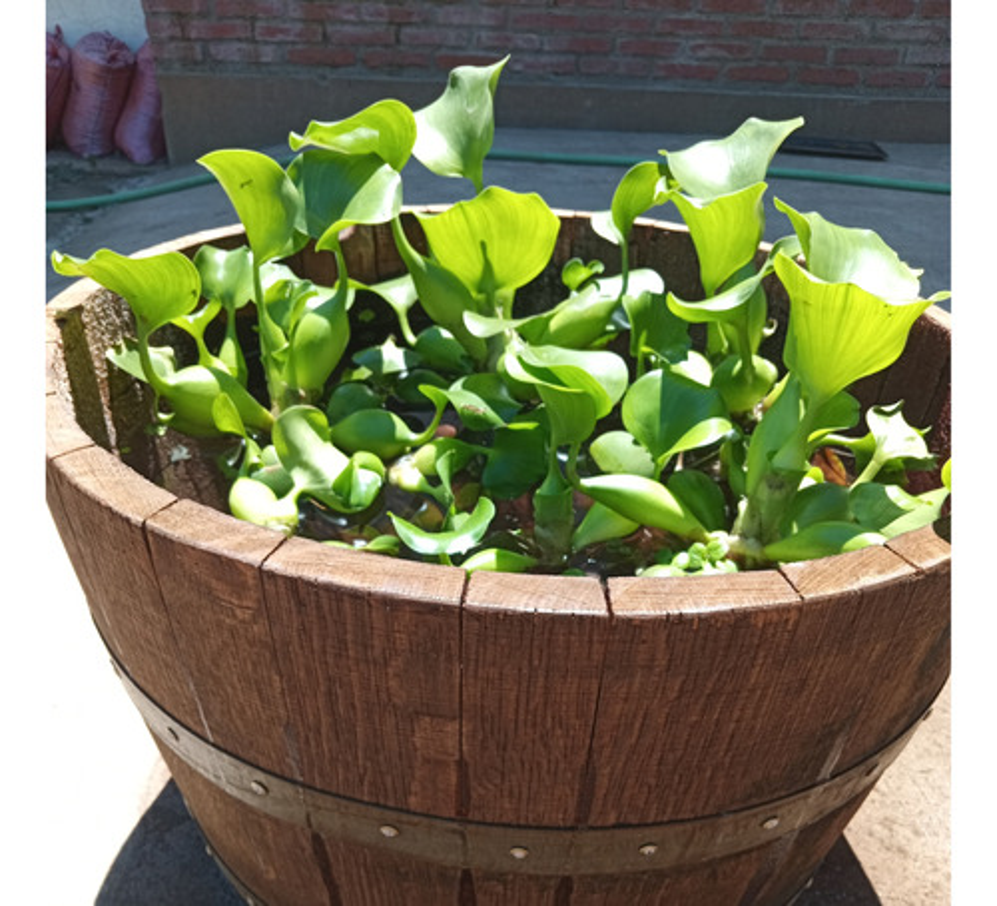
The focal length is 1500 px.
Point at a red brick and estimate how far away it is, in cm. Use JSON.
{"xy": [244, 52], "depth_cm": 449.6}
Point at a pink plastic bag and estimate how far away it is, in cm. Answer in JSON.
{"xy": [96, 92], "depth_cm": 497.7}
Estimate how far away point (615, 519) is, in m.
1.91
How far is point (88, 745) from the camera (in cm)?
234.1
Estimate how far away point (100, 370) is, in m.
2.04
